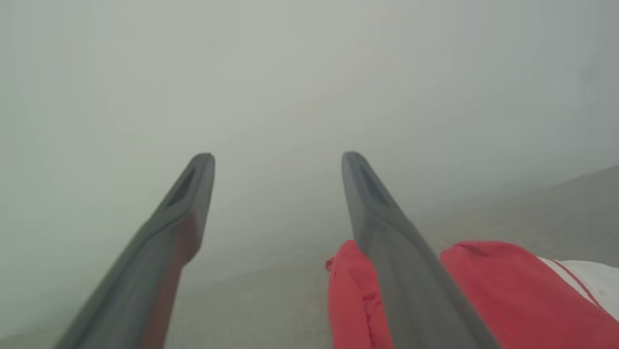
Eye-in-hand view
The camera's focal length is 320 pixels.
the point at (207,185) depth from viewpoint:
95 millimeters
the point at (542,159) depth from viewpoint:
694 millimeters
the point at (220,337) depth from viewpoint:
320 millimeters
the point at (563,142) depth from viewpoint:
694 millimeters
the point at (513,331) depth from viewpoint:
259 millimeters
